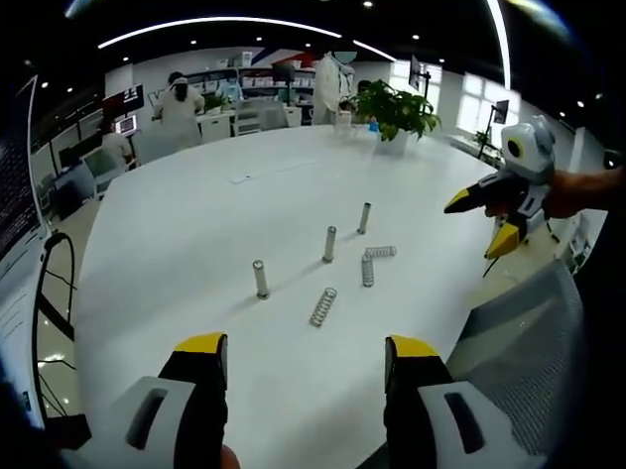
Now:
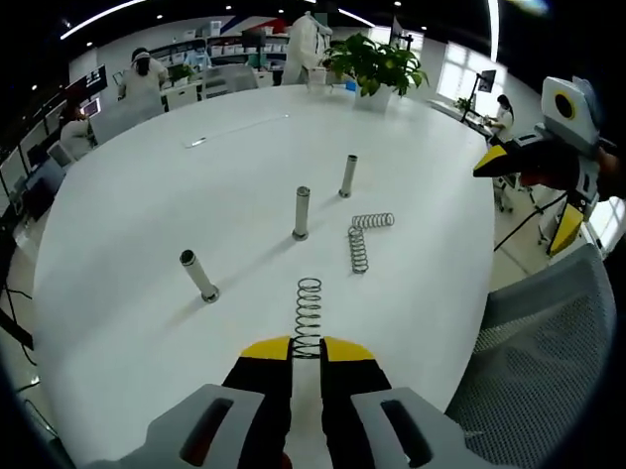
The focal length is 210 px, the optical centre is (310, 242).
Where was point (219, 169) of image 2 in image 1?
[265, 205]
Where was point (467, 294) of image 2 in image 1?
[452, 307]
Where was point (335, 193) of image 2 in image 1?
[354, 231]
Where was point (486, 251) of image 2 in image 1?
[475, 276]
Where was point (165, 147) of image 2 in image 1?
[213, 179]
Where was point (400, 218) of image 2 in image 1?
[401, 250]
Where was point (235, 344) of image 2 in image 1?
[280, 326]
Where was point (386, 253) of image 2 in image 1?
[388, 274]
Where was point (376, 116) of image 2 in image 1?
[395, 160]
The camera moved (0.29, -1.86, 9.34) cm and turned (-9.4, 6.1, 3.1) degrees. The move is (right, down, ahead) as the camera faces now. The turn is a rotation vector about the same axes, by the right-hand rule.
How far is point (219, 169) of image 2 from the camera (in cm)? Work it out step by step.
Same point in image 1: (265, 205)
Lens distortion: too large to triangulate
Estimated depth ≈ 30.5 cm
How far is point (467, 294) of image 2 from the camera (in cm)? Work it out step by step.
Same point in image 1: (452, 307)
Lens distortion: too large to triangulate
Estimated depth ≈ 18.7 cm
